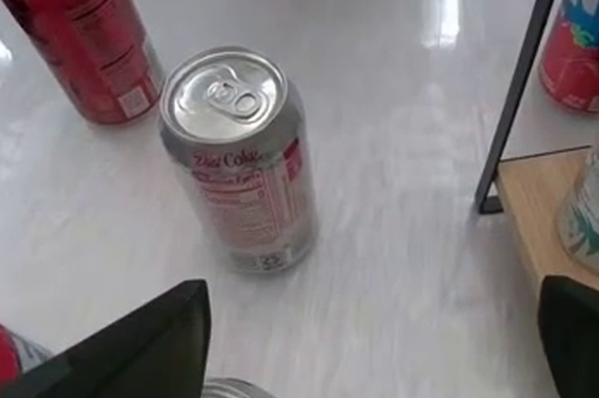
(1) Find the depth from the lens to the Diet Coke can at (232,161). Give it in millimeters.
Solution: The depth is 231mm.
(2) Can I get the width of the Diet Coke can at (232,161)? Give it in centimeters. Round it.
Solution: Roughly 5cm.
